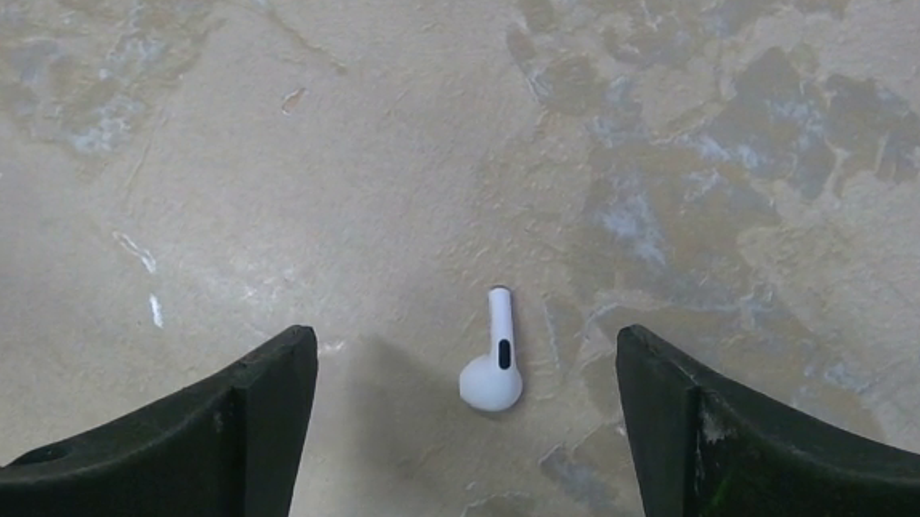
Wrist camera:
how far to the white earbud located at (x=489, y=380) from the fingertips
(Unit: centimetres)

2.3

